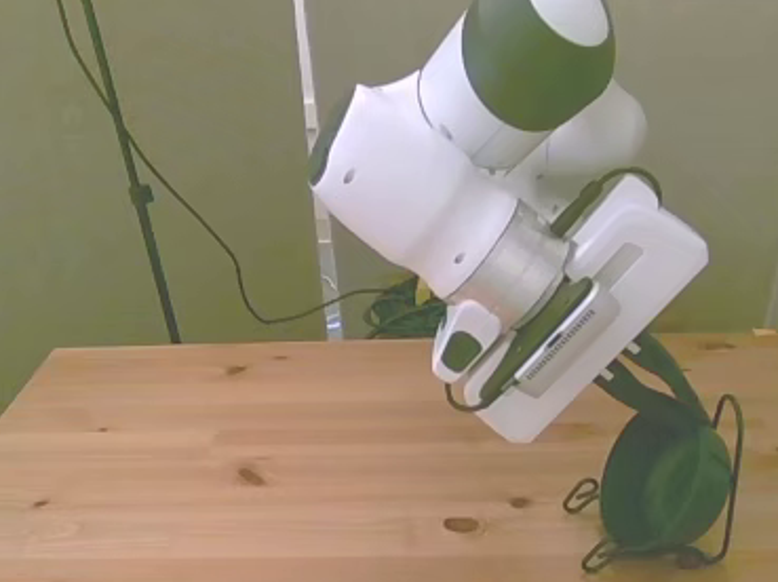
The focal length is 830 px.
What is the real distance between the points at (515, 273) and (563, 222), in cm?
5.4
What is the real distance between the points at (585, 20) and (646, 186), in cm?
11.3
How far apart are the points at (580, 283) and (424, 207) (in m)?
0.12
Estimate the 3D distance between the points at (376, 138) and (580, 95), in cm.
12.7
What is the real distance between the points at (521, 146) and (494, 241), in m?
0.07
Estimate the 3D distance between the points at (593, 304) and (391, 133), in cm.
17.8
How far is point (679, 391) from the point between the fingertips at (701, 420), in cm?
3.9
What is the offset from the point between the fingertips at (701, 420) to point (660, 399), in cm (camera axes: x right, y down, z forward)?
-3.5, -1.6, -1.8
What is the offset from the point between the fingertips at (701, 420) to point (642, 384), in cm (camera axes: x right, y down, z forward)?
-5.1, -2.7, -2.3
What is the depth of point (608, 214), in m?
0.54
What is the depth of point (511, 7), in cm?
48.4
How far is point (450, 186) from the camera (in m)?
0.52
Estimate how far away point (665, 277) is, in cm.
55.8
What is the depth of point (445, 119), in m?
0.55
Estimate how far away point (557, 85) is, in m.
0.50
